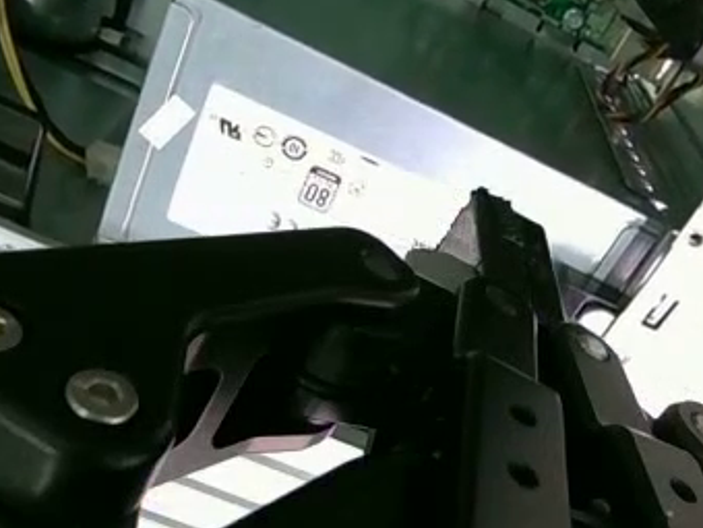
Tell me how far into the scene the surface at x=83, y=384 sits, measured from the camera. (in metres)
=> Around 0.077 metres.
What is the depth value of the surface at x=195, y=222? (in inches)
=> Around 9.2 inches.
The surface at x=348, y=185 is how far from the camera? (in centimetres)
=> Around 22.2 centimetres.
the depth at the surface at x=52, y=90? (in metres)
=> Around 0.341 metres.
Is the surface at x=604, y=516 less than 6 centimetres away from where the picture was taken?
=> Nope.
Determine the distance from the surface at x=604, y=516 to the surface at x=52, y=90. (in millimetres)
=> Around 305 millimetres.
